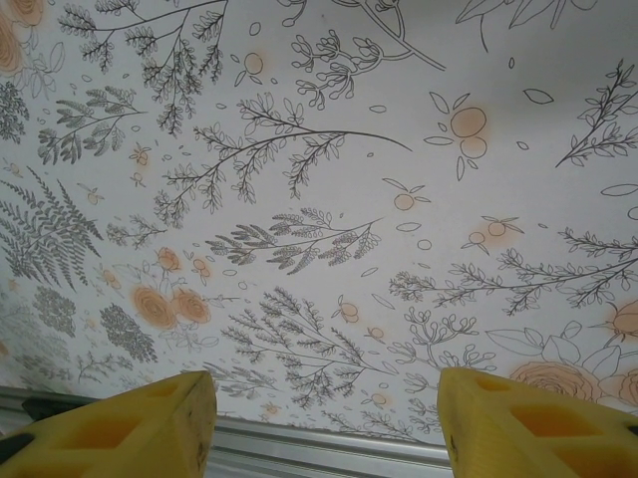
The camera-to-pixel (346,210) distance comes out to 7.3 inches.
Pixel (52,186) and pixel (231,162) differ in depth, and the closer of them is pixel (231,162).
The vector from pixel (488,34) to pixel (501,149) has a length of 1.6 inches.
